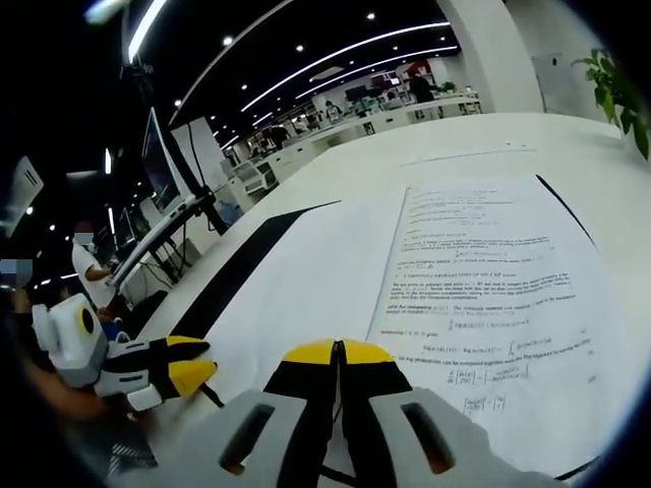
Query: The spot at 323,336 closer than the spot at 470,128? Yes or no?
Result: yes
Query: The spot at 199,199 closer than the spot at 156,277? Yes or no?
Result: yes
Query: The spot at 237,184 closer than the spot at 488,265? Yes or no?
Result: no
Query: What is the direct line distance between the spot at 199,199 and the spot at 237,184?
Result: 3.101 meters
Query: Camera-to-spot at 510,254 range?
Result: 0.117 meters
